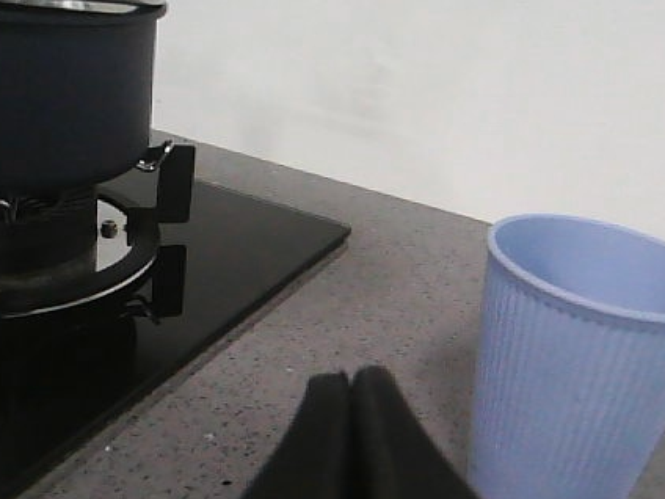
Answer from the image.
Prompt: Which object has the greater depth, pixel (392, 300) or pixel (319, 388)? Reply in plain English.
Response: Farther: pixel (392, 300)

Prompt: Please estimate how far pixel (319, 388) lies from pixel (272, 471). Reply in plain English.
Response: Around 2.4 centimetres, point to point.

Prompt: Compute the depth of pixel (272, 471) in camera coordinates. Reply in plain English.
Response: Its depth is about 8.2 centimetres.

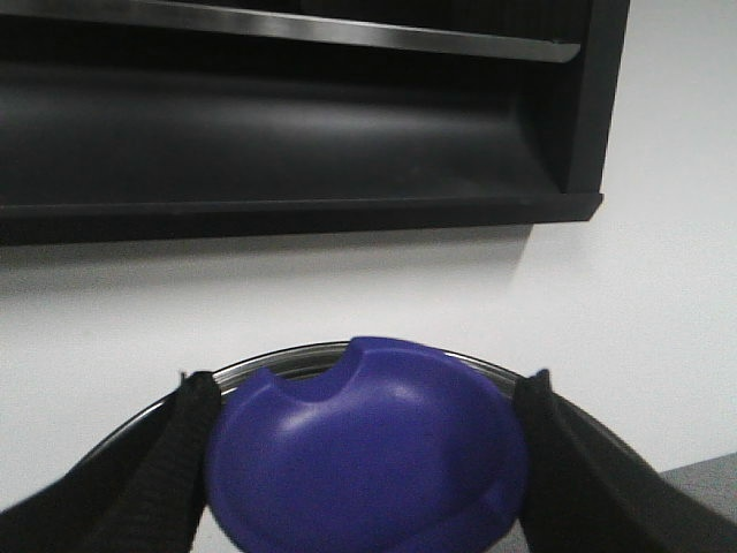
Prompt: Which object has the greater depth, pixel (382, 221) or pixel (17, 173)? Reply in plain English.
Response: Farther: pixel (382, 221)

Prompt: Please estimate how far pixel (351, 410) lies from pixel (17, 173). Reply in plain English.
Response: Around 29.8 centimetres, point to point.

Prompt: Compute the depth of pixel (47, 77) in camera coordinates. Reply in plain English.
Response: Its depth is about 33.6 centimetres.

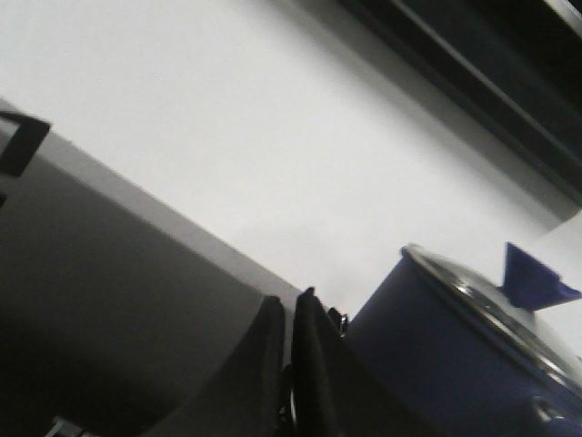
Prompt: Which object has the greater depth, pixel (276, 85) or pixel (36, 260)? Reply in plain English.
Response: Farther: pixel (276, 85)

Prompt: Please estimate how far pixel (355, 207) lies from pixel (276, 85). Reply in plain English.
Response: Around 18.5 centimetres, point to point.

Prompt: Compute the depth of pixel (264, 17) in camera coordinates. Reply in plain English.
Response: Its depth is about 52.0 centimetres.

